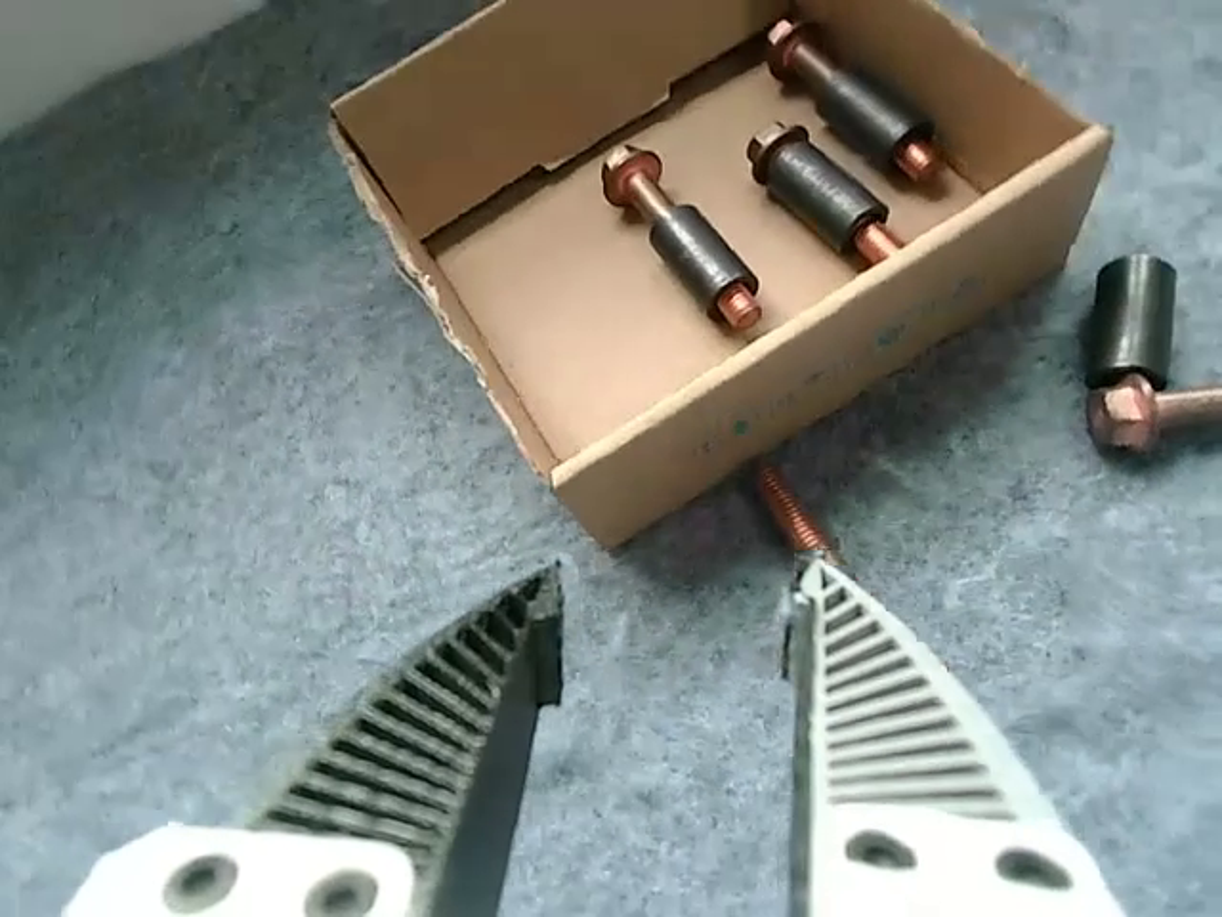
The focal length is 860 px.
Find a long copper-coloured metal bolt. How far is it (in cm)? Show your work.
Location: (684, 239)
Endpoints: (662, 257), (703, 219)
Apparent size = sqrt((703 - 662)^2 + (257 - 219)^2) = 56 px
True size ≈ 1.6 cm
Distance = focal length * true size / apparent size = 860 * 1.6 / 56 = 24.6 cm
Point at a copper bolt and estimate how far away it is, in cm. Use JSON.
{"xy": [1131, 415], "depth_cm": 20.4}
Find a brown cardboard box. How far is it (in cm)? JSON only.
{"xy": [472, 148], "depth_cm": 28.1}
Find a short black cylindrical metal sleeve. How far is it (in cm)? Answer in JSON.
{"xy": [1131, 323], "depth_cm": 21.3}
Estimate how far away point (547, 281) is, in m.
0.280
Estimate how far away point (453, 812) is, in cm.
8.4
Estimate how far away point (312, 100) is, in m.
0.350
